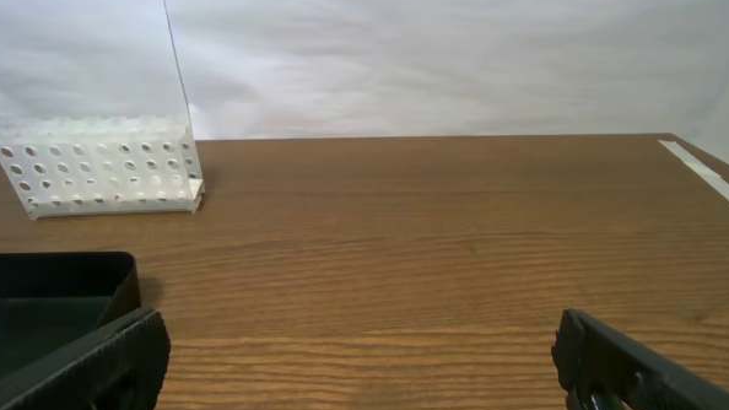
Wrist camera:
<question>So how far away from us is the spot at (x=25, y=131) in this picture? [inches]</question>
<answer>About 16.2 inches.</answer>
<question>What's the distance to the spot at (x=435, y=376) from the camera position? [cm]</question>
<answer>About 28.2 centimetres.</answer>
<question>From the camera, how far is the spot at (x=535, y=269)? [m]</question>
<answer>About 0.379 metres.</answer>
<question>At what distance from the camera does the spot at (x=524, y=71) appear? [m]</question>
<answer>About 0.606 metres.</answer>
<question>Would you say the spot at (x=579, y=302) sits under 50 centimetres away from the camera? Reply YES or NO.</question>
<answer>YES.</answer>
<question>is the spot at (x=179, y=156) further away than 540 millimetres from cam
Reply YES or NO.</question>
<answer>NO.</answer>
